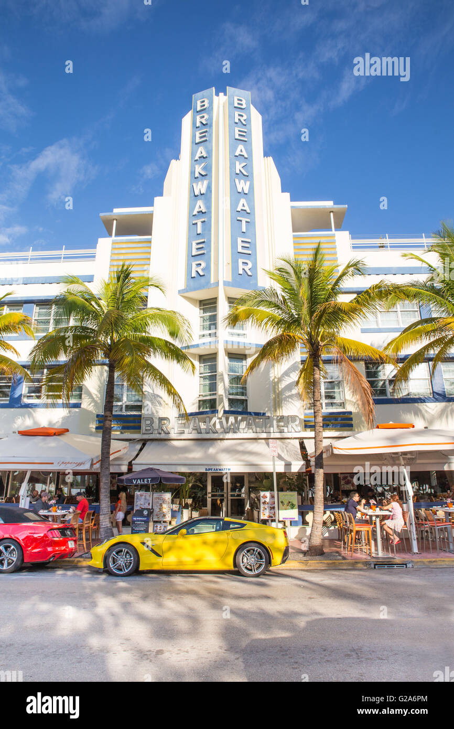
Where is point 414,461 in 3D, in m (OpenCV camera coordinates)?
(6.57, 3.38, 16.27)

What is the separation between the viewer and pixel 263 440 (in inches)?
738

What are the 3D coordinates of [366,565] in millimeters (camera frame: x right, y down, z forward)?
(3537, 5077, 11773)

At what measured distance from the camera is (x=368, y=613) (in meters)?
6.92

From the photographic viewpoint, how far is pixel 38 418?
21.9 meters

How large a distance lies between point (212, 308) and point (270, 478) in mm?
8891

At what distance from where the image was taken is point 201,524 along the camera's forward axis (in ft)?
34.2

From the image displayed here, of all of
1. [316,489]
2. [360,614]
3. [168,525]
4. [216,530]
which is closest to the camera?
[360,614]

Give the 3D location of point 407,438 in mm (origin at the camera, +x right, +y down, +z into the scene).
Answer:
(5155, 2123, 13312)

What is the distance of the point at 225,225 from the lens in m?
22.6

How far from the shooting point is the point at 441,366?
2181 cm

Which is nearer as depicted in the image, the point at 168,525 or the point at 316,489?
the point at 316,489

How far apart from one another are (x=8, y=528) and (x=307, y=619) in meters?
7.57

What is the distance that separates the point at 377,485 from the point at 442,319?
8.34m

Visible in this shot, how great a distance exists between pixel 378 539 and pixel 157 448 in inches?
355

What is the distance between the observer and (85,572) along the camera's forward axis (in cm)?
1122

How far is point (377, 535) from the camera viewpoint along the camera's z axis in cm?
1241

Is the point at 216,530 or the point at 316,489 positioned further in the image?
the point at 316,489

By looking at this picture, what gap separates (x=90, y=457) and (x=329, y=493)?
10017 millimetres

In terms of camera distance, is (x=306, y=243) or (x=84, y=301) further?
(x=306, y=243)

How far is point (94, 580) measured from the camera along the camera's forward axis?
1001cm

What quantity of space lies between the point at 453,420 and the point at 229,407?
996 centimetres

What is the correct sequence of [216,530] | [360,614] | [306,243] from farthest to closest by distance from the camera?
[306,243], [216,530], [360,614]
